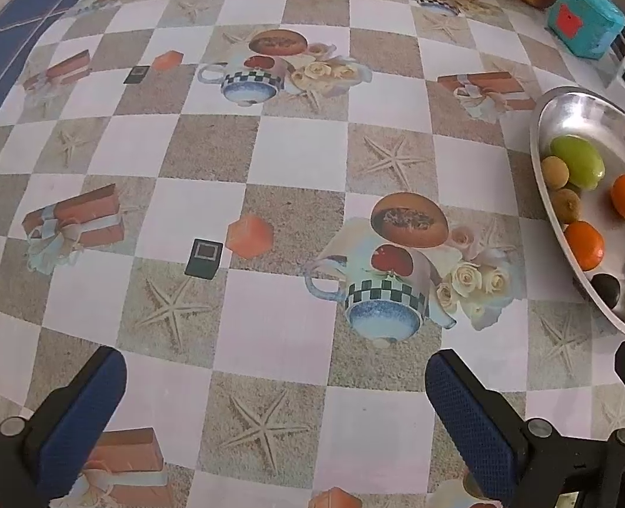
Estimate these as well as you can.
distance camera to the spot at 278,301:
21 cm
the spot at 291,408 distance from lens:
19 cm
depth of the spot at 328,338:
21 cm
